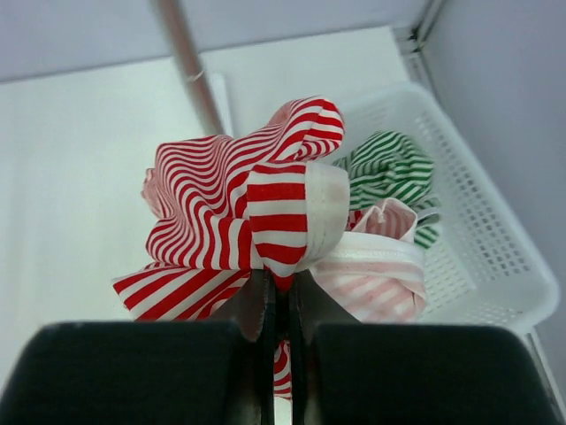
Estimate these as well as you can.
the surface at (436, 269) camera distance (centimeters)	51
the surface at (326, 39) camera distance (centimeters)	63
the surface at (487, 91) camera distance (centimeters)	55
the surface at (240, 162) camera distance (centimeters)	15
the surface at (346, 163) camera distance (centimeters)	49
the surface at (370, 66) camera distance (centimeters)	62
